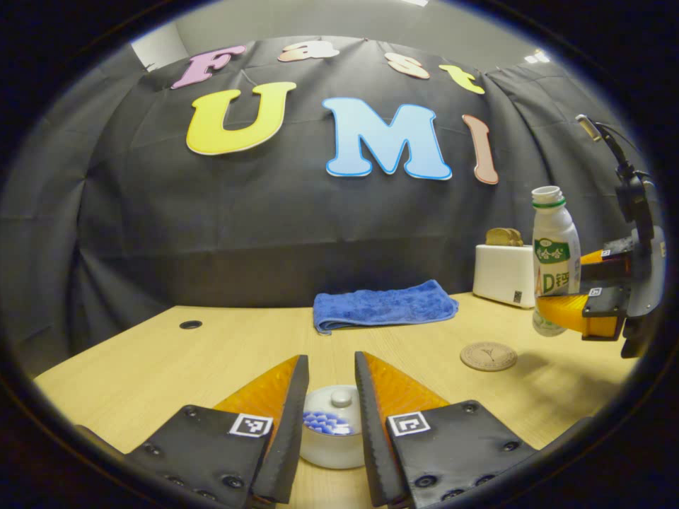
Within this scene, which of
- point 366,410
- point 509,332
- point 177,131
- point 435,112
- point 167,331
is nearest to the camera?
point 366,410

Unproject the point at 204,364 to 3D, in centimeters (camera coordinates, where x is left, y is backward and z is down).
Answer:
(22.0, -27.9, 20.8)

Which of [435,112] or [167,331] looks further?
[435,112]

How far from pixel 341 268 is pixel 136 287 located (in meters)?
0.688

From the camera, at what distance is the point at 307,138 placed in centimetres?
59.5

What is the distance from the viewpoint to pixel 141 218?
0.482 m

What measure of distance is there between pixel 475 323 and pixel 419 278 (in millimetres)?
260

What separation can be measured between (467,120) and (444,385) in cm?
102.4

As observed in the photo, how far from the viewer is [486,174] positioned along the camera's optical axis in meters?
0.663

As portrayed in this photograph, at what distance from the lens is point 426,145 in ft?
2.079

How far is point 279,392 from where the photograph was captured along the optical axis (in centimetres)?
9.0

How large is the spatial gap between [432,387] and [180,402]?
0.332m

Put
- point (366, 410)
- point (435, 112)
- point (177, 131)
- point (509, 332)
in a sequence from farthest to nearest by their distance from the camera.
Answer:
point (435, 112), point (177, 131), point (509, 332), point (366, 410)

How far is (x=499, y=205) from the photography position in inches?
26.81

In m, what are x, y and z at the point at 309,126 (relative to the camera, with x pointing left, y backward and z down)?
(0.088, -0.597, -0.459)

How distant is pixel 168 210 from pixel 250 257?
0.313 m

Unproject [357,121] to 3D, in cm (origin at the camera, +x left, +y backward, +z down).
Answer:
(-6.7, -61.5, -49.4)

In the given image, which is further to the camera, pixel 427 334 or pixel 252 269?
pixel 252 269

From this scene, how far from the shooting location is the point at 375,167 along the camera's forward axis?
0.623 metres

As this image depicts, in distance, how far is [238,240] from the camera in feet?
1.848

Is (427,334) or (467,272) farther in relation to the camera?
(467,272)

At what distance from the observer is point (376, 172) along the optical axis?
2.042 feet

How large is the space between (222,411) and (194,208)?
642mm
